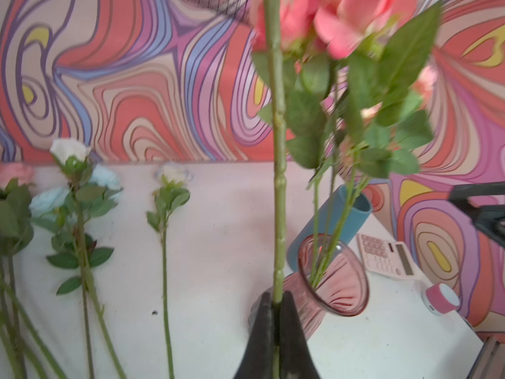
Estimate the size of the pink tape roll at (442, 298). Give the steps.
True span ≈ 8.0 cm
Edges: (425, 304), (455, 293)
Span in the image = √((455 − 425)² + (304 − 293)²) = 32 px
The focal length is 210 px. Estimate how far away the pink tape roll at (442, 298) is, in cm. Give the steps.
Depth = focal length × true span ÷ span in the image = 210 × 8.0 ÷ 32 = 52.5 cm
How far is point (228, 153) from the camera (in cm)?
71.3
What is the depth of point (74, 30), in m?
0.373
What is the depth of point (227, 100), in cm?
59.7
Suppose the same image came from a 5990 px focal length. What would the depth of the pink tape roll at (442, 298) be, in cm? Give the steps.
Depth = focal length × true span ÷ span in the image = 5990 × 8.0 ÷ 32 = 1497.5 cm
